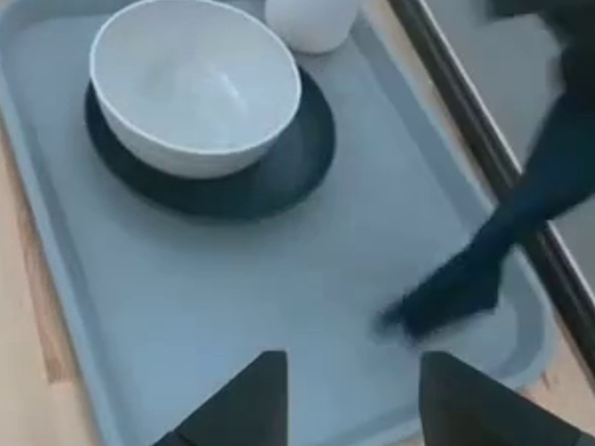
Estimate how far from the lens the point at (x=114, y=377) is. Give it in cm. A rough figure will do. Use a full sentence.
The depth of the point at (x=114, y=377) is 41 centimeters.
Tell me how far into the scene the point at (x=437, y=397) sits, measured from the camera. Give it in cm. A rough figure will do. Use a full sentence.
Along the camera's viewing axis, the point at (x=437, y=397) is 9 centimeters out.
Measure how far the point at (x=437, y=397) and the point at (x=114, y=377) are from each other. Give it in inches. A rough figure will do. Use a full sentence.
Taking depth into account, the point at (x=437, y=397) and the point at (x=114, y=377) are 14 inches apart.
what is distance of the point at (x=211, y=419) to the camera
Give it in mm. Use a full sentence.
The distance between the lens and the point at (x=211, y=419) is 77 millimeters.
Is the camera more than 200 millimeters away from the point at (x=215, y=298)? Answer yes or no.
Yes.
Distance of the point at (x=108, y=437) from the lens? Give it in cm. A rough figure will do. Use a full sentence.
Looking through the camera, the point at (x=108, y=437) is about 38 centimeters away.
